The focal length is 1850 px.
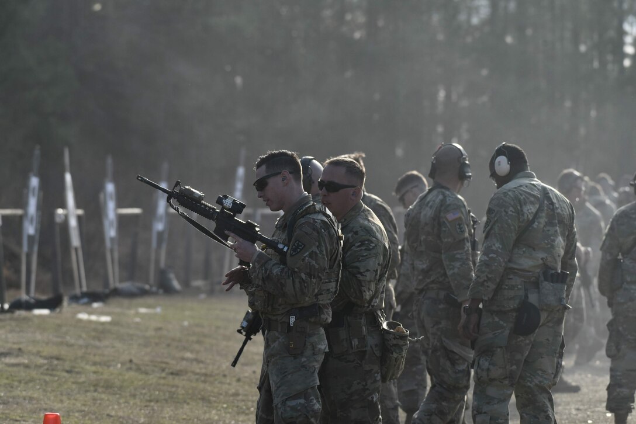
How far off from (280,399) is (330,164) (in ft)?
6.97

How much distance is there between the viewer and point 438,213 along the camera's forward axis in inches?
575

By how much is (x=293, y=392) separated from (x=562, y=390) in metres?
12.1

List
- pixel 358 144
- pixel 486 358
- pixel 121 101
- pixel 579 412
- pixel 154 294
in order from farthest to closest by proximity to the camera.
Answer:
1. pixel 358 144
2. pixel 121 101
3. pixel 154 294
4. pixel 579 412
5. pixel 486 358

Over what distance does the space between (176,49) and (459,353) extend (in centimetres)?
4987

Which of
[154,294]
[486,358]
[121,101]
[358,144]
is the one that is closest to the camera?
[486,358]

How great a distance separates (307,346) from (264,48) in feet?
199

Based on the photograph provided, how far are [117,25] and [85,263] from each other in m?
13.9

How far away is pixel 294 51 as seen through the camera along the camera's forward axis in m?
71.7

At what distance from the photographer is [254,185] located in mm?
11352

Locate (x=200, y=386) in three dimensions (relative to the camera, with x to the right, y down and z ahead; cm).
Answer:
(-132, 197, 2086)

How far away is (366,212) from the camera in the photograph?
12.3 meters

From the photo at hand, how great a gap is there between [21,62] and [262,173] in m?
39.6

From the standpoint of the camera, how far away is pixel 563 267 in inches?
552

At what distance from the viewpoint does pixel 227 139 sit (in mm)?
67437

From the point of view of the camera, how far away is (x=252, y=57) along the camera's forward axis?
69.1 metres

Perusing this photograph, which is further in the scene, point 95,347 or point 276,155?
point 95,347

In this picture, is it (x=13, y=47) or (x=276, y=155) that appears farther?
(x=13, y=47)

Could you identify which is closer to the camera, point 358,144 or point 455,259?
point 455,259

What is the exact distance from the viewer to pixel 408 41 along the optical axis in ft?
249

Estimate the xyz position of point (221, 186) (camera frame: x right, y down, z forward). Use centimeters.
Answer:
(-376, -102, 7244)

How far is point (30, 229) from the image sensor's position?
34562 millimetres

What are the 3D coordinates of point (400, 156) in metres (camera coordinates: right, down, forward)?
(3.55, -2.37, 79.50)
